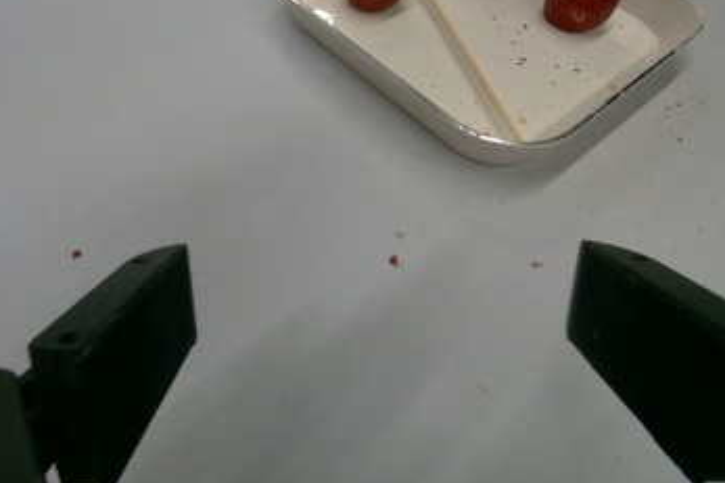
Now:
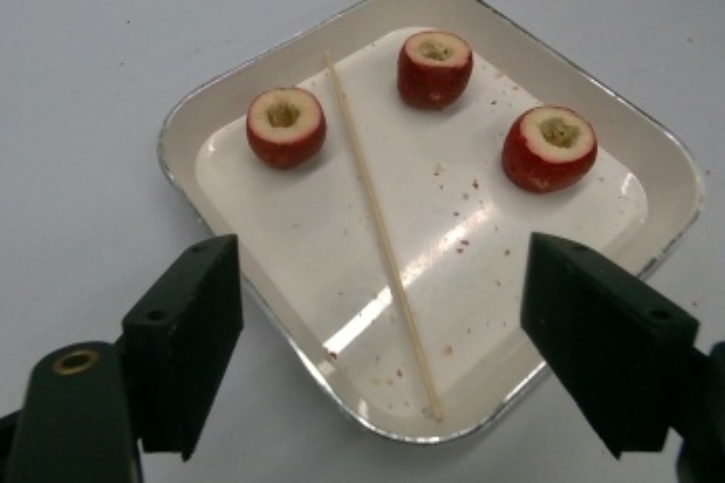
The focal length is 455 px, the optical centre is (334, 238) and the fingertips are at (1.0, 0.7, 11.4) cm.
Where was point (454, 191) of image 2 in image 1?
[509, 30]
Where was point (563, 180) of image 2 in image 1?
[597, 14]
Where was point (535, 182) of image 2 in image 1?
[574, 16]
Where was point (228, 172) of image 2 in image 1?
[332, 10]
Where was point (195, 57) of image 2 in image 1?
out of view
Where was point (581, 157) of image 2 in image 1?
out of view
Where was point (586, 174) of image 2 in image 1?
[613, 12]
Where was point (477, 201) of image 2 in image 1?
[528, 36]
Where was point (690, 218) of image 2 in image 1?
[696, 30]
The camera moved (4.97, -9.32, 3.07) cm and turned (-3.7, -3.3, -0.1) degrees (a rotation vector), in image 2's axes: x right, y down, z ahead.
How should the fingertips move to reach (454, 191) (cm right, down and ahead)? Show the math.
In image 1: (509, 30)
Lens distortion: small
Corrected for the turn = (509, 30) rotated by (3.7, 3.3, 0.1) degrees = (547, -12)
Disparity in y = -12 - 191 = -203 px
Pixels from centre = -12 - 238 = -250 px
Depth = (focal length · move down - pixels from centre · move ahead) / disparity = (455 · (-9.32) - (-250) · 3.07) / (-203) = (-4240.6 - (-767.5)) / (-203) = -3473.1 / (-203) = 17.1 cm
Right of the camera = (x - centre x) · depth / focal length = (454 - 334) · 17.1 / 455 = 4.5 cm
Down from the camera = (y - centre y) · depth / focal length = (191 - 238) · 17.1 / 455 = -1.8 cm
From the fingertips = (right, down, depth) - fingertips = (4.5, -1.8, 17.1) - (1.0, 0.7, 11.4) = (3.5, -2.5, 5.7) cm
Would the fingertips close on that exact spot? no
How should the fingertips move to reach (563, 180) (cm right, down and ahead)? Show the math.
In image 1: (597, 14)
Lens distortion: small
Corrected for the turn = (597, 14) rotated by (3.7, 3.3, 0.1) degrees = (644, -33)
Disparity in y = -33 - 180 = -213 px
Pixels from centre = -33 - 238 = -271 px
Depth = (focal length · move down - pixels from centre · move ahead) / disparity = (455 · (-9.32) - (-271) · 3.07) / (-213) = (-4240.6 - (-831.97)) / (-213) = -3408.63 / (-213) = 16.0 cm
Right of the camera = (x - centre x) · depth / focal length = (563 - 334) · 16.0 / 455 = 8.1 cm
Down from the camera = (y - centre y) · depth / focal length = (180 - 238) · 16.0 / 455 = -2.0 cm
From the fingertips = (right, down, depth) - fingertips = (8.1, -2.0, 16.0) - (1.0, 0.7, 11.4) = (7.1, -2.7, 4.6) cm
Would the fingertips close on that exact spot? no
